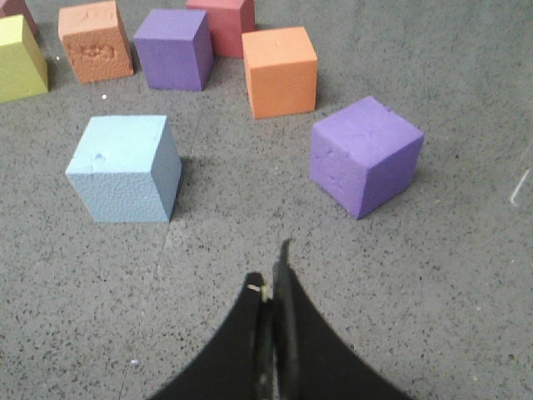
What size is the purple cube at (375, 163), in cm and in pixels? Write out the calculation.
Real size ≈ 8.6 cm
Edges: (325, 118), (404, 188)
Size in the image = √((404 − 325)² + (188 − 118)²) = 106 px
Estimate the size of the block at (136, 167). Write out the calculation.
Real size ≈ 9.1 cm
Edges: (66, 169), (181, 167)
Size in the image = √((181 − 66)² + (169 − 167)²) = 115 px
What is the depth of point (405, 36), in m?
0.493
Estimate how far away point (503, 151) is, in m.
0.360
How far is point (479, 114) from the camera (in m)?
0.393
